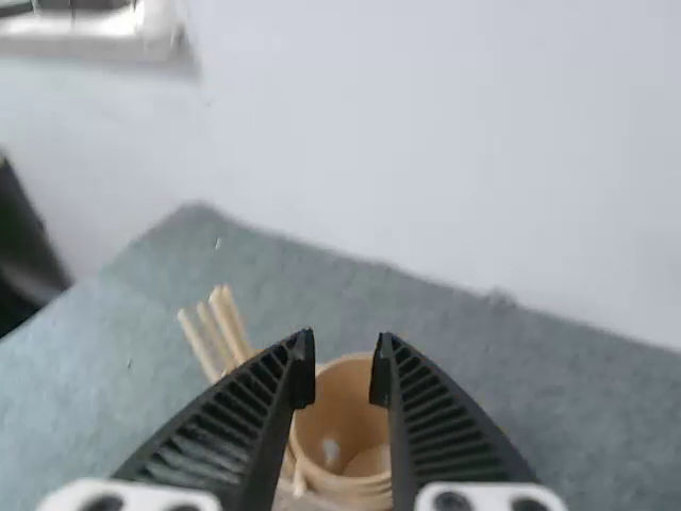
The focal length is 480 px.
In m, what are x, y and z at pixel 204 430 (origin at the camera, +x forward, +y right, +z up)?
(0.089, -0.027, -0.032)

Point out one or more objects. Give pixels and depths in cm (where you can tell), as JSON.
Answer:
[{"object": "paper cups", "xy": [341, 441]}, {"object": "pale wall", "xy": [479, 139], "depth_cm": 43.8}]

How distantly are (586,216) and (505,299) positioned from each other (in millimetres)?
130

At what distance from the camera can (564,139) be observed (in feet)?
1.31

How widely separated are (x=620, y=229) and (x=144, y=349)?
50.2 cm

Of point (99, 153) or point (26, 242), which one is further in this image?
point (26, 242)

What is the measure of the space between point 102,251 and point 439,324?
34.20 inches

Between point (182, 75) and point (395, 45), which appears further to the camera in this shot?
point (182, 75)

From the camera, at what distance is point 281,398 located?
0.10m

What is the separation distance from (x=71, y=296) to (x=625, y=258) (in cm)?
64.8

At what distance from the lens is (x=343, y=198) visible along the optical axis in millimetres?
576

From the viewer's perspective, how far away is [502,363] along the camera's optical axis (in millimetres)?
462

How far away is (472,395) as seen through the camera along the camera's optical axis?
0.44 m

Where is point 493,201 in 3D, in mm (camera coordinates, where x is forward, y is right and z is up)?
(471, 139, 54)

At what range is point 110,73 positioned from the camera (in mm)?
665

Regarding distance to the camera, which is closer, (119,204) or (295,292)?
(295,292)

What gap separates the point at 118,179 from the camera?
32.77 inches

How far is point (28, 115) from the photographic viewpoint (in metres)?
0.86
